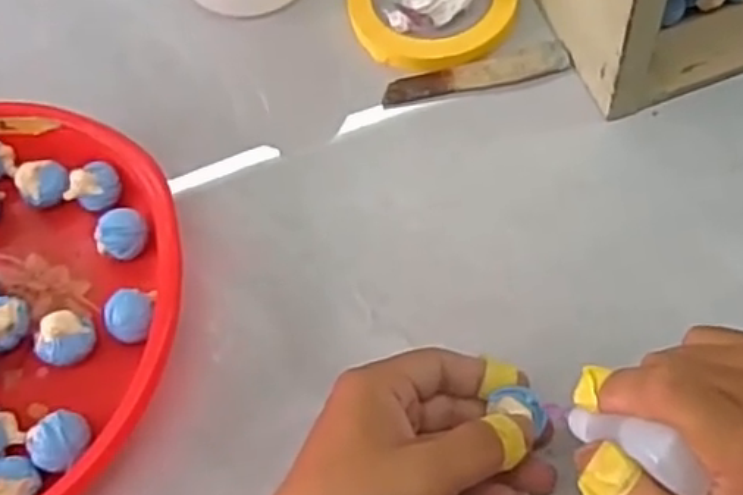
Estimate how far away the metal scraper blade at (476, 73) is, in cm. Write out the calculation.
Endpoints: (381, 101), (567, 54)
True size ≈ 12.0 cm
Size in pixels = √((567 - 381)² + (101 - 54)²) = 192 px
Focal length ≈ 870 px
Distance = focal length · true size / size in pixels = 870 · 12.0 / 192 = 54.4 cm
